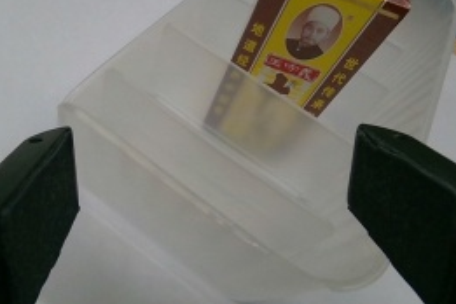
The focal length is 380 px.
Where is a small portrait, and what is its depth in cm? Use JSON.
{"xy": [313, 30], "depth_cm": 17.4}
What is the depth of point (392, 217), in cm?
8.2
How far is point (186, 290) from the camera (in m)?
0.20
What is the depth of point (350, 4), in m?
0.16
